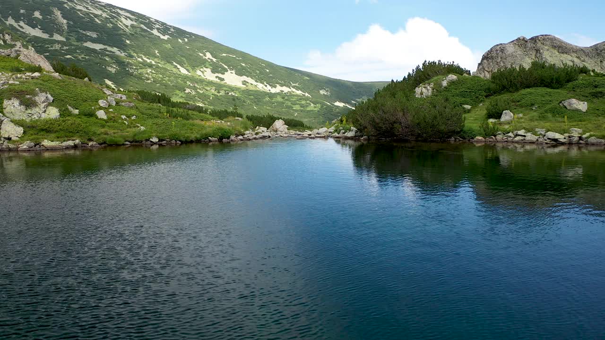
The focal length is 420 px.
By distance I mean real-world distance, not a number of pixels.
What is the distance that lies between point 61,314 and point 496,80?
6987 cm

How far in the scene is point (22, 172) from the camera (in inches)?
1224

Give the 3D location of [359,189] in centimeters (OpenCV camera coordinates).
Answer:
(337, 116, 2477)

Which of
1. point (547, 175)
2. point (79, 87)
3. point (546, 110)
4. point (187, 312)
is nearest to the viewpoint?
point (187, 312)

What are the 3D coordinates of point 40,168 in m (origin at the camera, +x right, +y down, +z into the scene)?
(-20.53, -0.09, 32.88)

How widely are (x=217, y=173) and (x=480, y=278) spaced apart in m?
22.6

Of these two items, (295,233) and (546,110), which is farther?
(546,110)

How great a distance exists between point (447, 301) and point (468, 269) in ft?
7.73

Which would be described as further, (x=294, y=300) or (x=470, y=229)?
(x=470, y=229)

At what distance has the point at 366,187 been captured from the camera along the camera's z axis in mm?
25281

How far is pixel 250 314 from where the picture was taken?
10086 mm

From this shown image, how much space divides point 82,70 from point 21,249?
75.8 m

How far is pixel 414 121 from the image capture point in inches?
2152

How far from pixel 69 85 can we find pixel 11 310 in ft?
207

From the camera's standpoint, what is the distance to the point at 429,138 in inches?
2156

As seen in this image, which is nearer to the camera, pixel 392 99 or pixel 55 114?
pixel 55 114

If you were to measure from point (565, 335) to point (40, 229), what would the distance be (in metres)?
18.2

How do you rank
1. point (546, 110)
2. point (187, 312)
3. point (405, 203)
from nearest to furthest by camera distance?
point (187, 312), point (405, 203), point (546, 110)

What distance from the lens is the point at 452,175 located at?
2842 centimetres

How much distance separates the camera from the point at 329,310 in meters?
10.3

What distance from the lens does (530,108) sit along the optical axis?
56.6 m

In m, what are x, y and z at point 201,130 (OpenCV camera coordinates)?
(-15.59, -6.14, 64.44)

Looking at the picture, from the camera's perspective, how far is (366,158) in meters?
39.6
